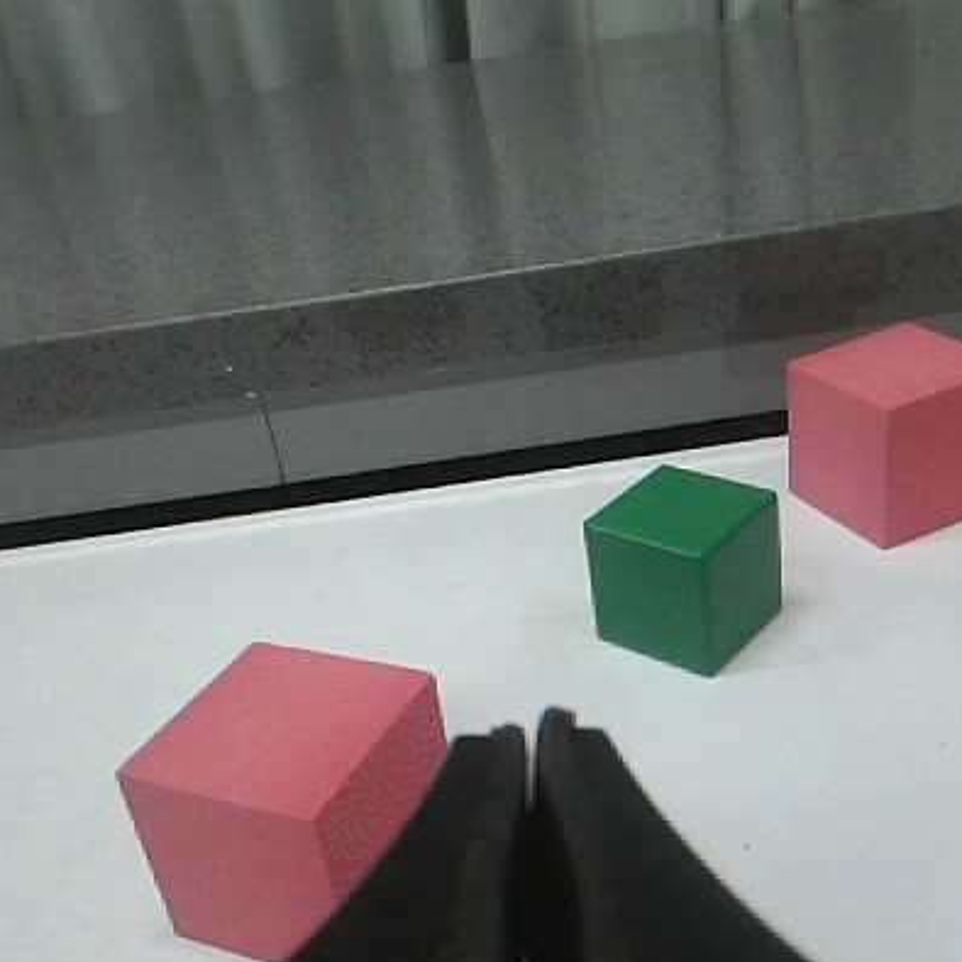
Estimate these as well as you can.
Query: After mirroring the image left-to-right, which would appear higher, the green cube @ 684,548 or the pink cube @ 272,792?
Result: The green cube.
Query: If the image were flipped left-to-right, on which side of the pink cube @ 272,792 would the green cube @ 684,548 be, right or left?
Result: Left.
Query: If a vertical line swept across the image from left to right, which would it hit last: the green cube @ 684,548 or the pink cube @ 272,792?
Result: The green cube.
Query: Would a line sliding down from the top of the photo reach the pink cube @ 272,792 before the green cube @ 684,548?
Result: No.
